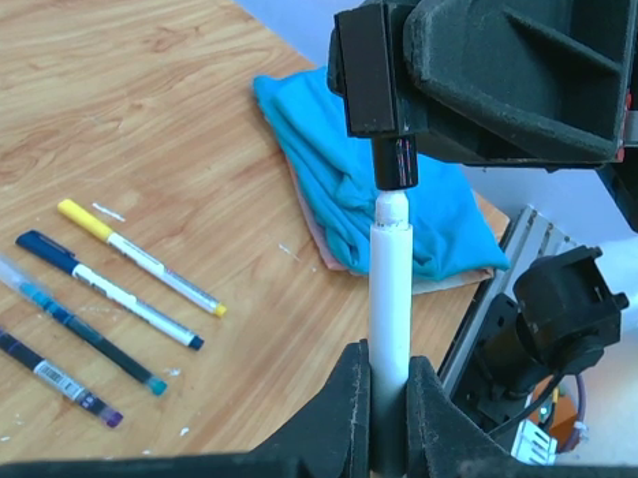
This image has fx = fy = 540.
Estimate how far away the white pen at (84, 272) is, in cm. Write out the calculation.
True span ≈ 14.0 cm
Edge pixels: (21, 234), (203, 343)
Span in the image = sqrt((203 - 21)^2 + (343 - 234)^2) = 212 px
Distance from the camera = focal length * true span / span in the image = 540 * 14.0 / 212 = 35.7 cm
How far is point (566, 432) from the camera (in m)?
0.53
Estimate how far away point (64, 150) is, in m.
0.42
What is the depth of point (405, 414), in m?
0.10
